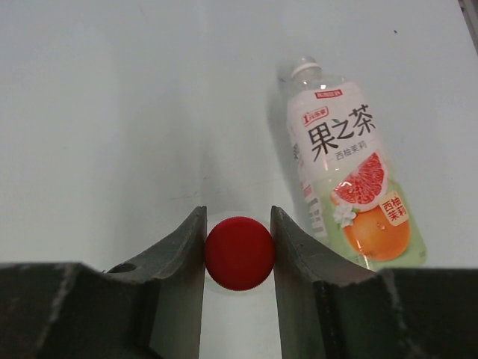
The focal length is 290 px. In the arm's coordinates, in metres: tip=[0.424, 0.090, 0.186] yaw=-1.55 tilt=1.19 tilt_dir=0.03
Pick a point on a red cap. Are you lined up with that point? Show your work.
Red cap: pixel (240, 243)
Going straight down, the gripper lands at: (246, 244)
Gap right in the picture ≈ 0.001 m
Gap up in the picture ≈ -0.016 m
Picture right, in the arm's axes = (cos(yaw), sin(yaw)) = (cos(-1.55), sin(-1.55)) = (0.021, -1.000)
Picture up, in the arm's axes = (-sin(yaw), cos(yaw)) = (1.000, 0.021)
Move = gap right * picture right + gap up * picture up = 0.001 * (0.021, -1.000) + (-0.016) * (1.000, 0.021) = (-0.016, -0.001) m
Goal = tip + move = (0.424, 0.090) + (-0.016, -0.001) = (0.408, 0.089) m
Length of the move = sqrt((-0.016)^2 + (-0.001)^2) = 0.016 m
Lined up (within 0.02 m)? 0.016 < 0.02, so yes
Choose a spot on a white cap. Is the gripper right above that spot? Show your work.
White cap: pixel (308, 61)
Going straight down, the gripper lands at: (246, 244)
Gap right in the picture ≈ 0.066 m
Gap up in the picture ≈ 0.180 m
Picture right, in the arm's axes = (cos(yaw), sin(yaw)) = (cos(-1.55), sin(-1.55)) = (0.021, -1.000)
Picture up, in the arm's axes = (-sin(yaw), cos(yaw)) = (1.000, 0.021)
Move = gap right * picture right + gap up * picture up = 0.066 * (0.021, -1.000) + 0.180 * (1.000, 0.021) = (0.181, -0.062) m
Goal = tip + move = (0.424, 0.090) + (0.181, -0.062) = (0.605, 0.028) m
Length of the move = sqrt(0.181^2 + (-0.062)^2) = 0.191 m
Lined up (within 0.02 m)? 0.191 >= 0.02, so no
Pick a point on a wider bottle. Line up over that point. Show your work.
Wider bottle: pixel (361, 215)
Going straight down, the gripper lands at: (246, 244)
Gap right in the picture ≈ 0.093 m
Gap up in the picture ≈ 0.016 m
Picture right, in the arm's axes = (cos(yaw), sin(yaw)) = (cos(-1.55), sin(-1.55)) = (0.021, -1.000)
Picture up, in the arm's axes = (-sin(yaw), cos(yaw)) = (1.000, 0.021)
Move = gap right * picture right + gap up * picture up = 0.093 * (0.021, -1.000) + 0.016 * (1.000, 0.021) = (0.018, -0.093) m
Goal = tip + move = (0.424, 0.090) + (0.018, -0.093) = (0.442, -0.003) m
Length of the move = sqrt(0.018^2 + (-0.093)^2) = 0.095 m
Lined up before the move (within 0.02 m)? 0.095 >= 0.02, so no
